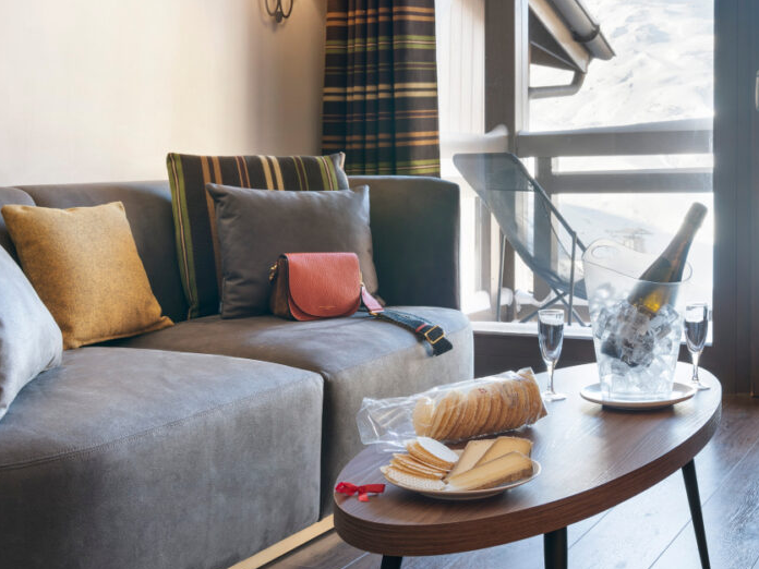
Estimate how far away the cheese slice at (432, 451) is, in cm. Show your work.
Edge pixels: (406, 444), (457, 461)
True span ≈ 8.0 cm
Apparent span = sqrt((457 - 406)^2 + (461 - 444)^2) = 54 px
Focal length ≈ 1100 px
Depth = focal length * true span / apparent span = 1100 * 8.0 / 54 = 163.0 cm
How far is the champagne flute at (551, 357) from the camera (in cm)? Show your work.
Edge pixels: (551, 307), (552, 401)
True span ≈ 18.1 cm
Apparent span = sqrt((552 - 551)^2 + (401 - 307)^2) = 94 px
Depth = focal length * true span / apparent span = 1100 * 18.1 / 94 = 211.8 cm
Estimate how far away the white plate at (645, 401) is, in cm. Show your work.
Edge pixels: (580, 393), (697, 393)
True span ≈ 22.3 cm
Apparent span = 697 - 580 = 117 px
Depth = focal length * true span / apparent span = 1100 * 22.3 / 117 = 209.7 cm
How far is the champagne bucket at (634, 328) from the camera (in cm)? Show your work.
Edge pixels: (616, 242), (616, 400)
True span ≈ 30.7 cm
Apparent span = 400 - 242 = 158 px
Depth = focal length * true span / apparent span = 1100 * 30.7 / 158 = 213.7 cm
